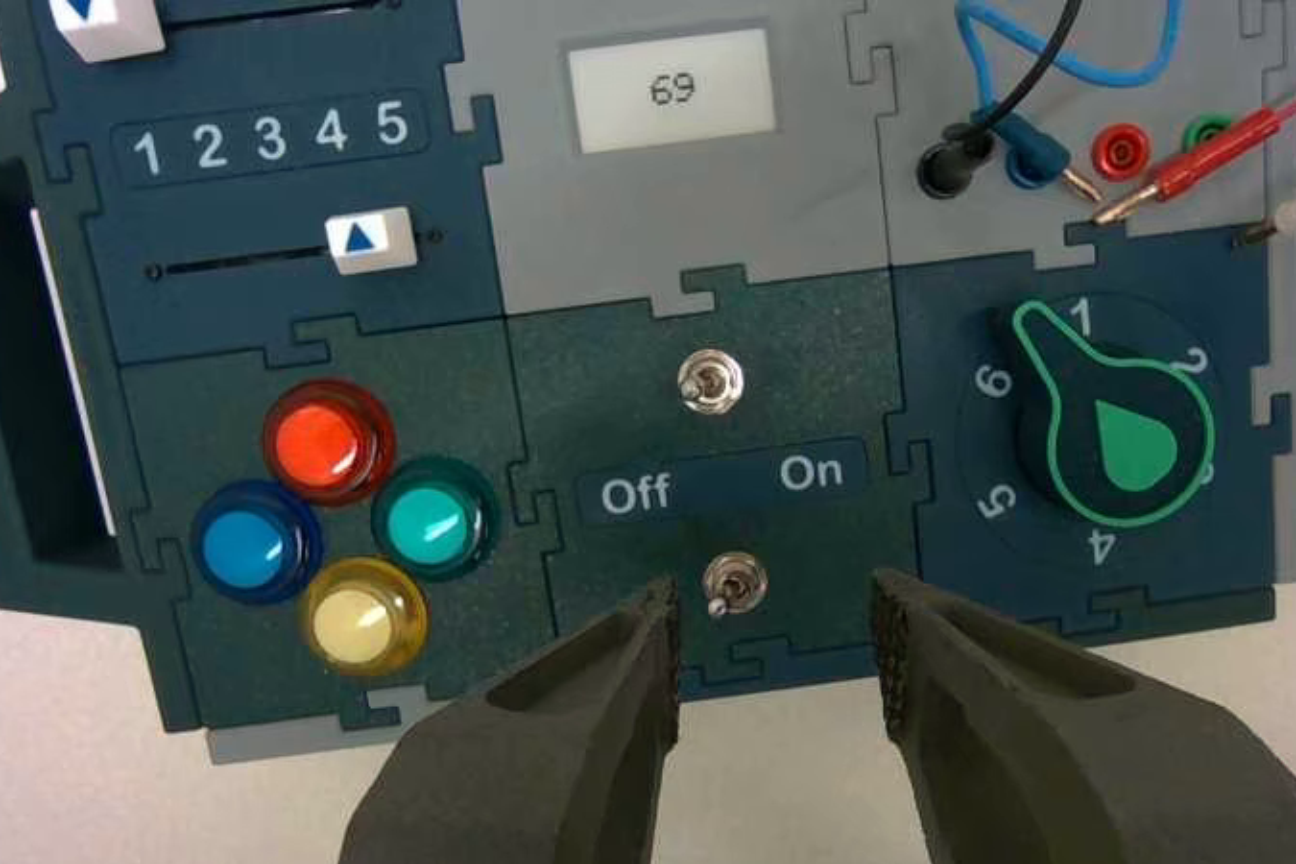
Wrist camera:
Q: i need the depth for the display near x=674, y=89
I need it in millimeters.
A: 206
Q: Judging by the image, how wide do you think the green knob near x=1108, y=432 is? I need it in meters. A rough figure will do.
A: 0.05
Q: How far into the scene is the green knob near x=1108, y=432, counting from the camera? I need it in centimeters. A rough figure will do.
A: 20
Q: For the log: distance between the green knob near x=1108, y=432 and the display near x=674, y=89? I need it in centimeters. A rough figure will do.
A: 14
